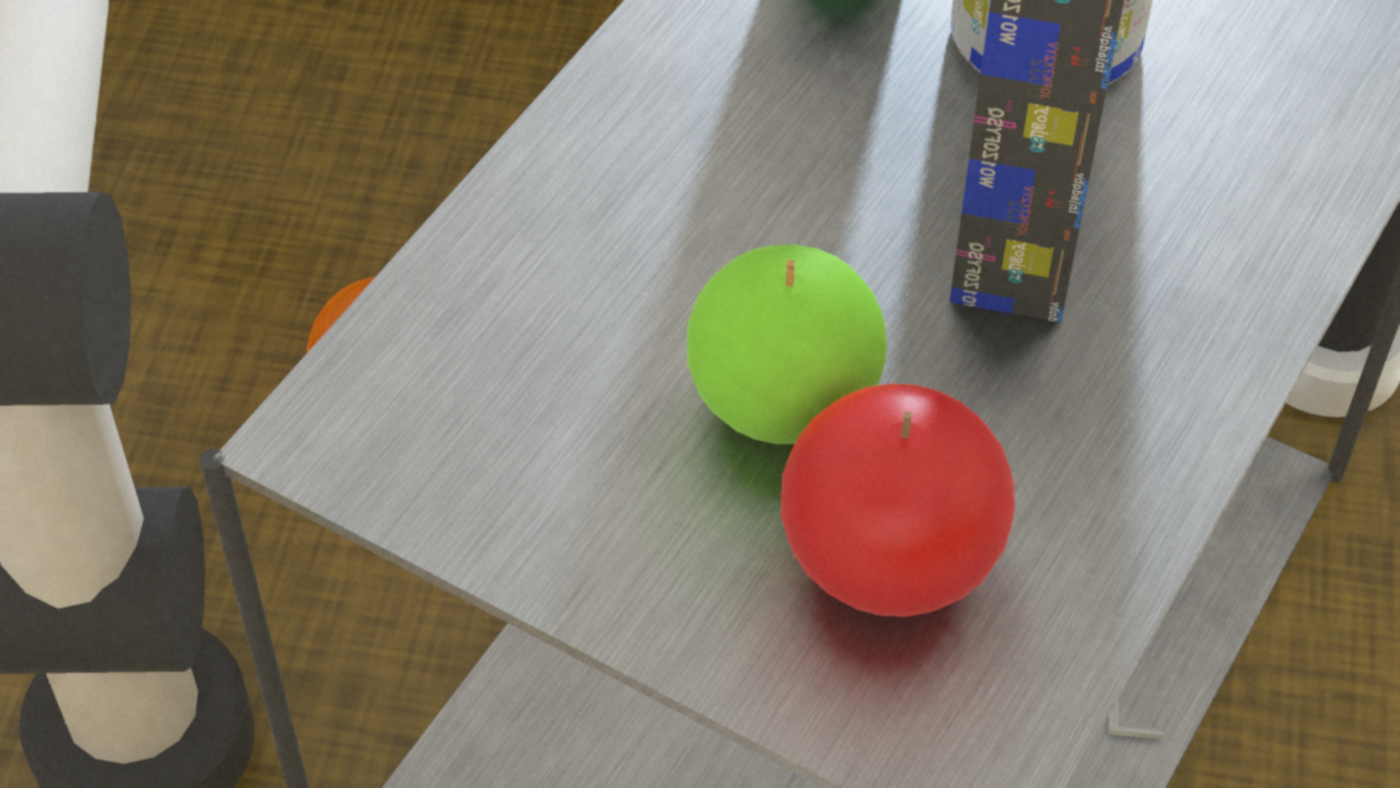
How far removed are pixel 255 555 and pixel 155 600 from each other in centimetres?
20.4

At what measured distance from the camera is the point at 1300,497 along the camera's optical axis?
3.774ft

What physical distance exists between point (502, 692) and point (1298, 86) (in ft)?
1.44

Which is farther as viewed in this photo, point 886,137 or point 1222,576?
point 1222,576

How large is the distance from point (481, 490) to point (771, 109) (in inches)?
7.90

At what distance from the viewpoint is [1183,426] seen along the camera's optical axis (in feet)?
2.64

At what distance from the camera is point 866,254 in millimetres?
850

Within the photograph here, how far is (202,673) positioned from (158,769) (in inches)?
1.94

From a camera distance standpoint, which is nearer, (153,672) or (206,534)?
(153,672)

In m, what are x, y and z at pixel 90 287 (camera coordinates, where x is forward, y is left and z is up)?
(0.807, 0.205, 0.036)

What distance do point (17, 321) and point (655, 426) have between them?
8.44 inches

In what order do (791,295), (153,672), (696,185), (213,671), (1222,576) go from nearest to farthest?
(791,295) → (696,185) → (153,672) → (213,671) → (1222,576)

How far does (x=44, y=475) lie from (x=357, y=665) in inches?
10.35

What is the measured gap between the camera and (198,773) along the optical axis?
3.361 feet

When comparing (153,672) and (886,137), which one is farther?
(153,672)

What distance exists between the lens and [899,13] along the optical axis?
3.037ft

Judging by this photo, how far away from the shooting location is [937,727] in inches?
28.82

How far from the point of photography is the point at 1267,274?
2.773 ft

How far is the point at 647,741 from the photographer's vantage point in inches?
41.98

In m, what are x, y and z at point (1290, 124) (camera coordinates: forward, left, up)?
(0.890, -0.219, 0.100)

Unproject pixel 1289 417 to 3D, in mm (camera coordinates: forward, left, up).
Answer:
(1188, -292, -12)

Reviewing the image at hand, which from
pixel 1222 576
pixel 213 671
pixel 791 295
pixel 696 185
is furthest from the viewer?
pixel 1222 576

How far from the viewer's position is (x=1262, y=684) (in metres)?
1.09
